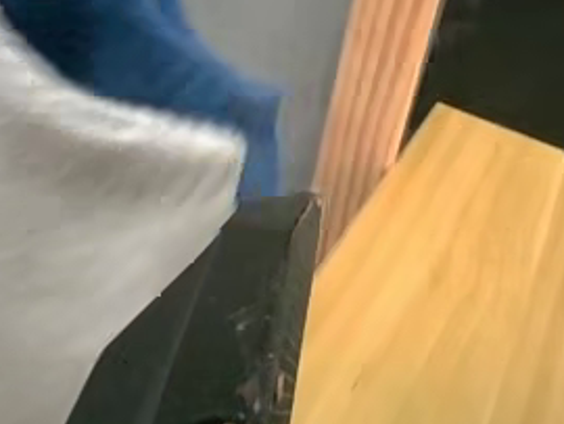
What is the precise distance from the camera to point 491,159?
49.4cm

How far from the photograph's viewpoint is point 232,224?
86 millimetres

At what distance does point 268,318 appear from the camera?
0.072 m

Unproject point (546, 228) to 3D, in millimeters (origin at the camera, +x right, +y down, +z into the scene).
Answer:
(143, 9, 433)

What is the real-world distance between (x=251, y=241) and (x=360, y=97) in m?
0.399

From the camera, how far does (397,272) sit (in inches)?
15.77

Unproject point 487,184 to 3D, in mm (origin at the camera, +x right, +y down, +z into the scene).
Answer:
(120, -16, 470)

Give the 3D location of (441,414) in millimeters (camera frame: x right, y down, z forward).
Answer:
(64, 81, 326)

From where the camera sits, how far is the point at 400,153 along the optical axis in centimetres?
49.8

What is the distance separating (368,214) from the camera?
44.2 cm

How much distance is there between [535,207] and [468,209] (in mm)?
40

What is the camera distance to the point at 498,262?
0.408 meters

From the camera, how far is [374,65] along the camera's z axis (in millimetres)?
456

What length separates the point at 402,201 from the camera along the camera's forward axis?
0.453 m

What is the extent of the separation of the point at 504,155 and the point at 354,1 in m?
0.138

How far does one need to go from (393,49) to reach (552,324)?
0.576 ft
